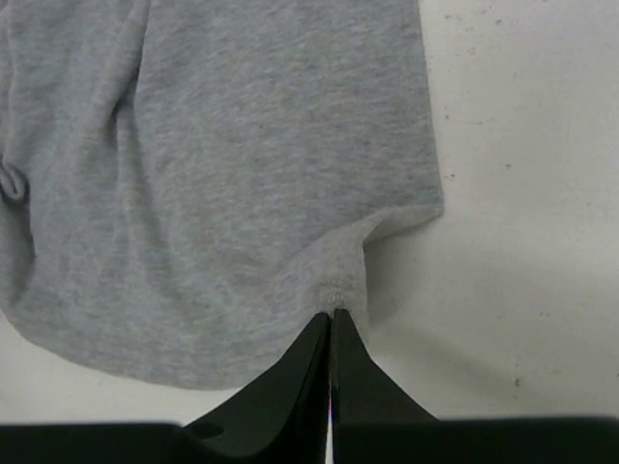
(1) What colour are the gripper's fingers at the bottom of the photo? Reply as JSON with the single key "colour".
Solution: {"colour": "black"}
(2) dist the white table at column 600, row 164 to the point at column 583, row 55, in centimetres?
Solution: ~3.3cm
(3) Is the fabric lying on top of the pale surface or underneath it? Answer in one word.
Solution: On
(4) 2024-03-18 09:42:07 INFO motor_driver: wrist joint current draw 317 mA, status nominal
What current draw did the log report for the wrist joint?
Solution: The log reported a wrist joint current draw of 317 mA.
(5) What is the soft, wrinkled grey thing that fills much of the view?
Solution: A piece of grey fabric
